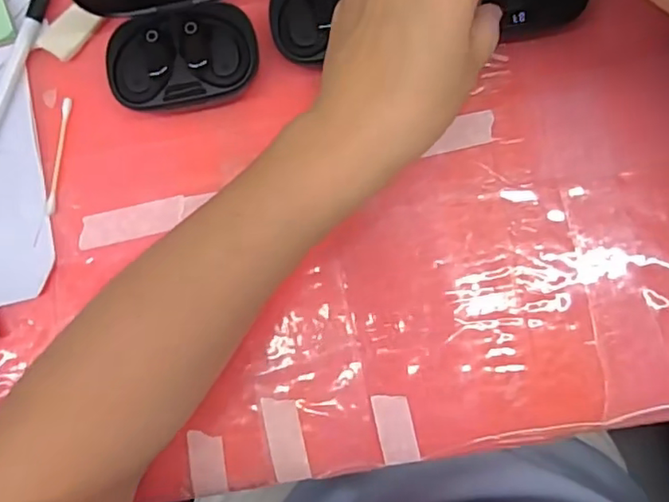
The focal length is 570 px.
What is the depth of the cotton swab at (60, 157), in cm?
34.7
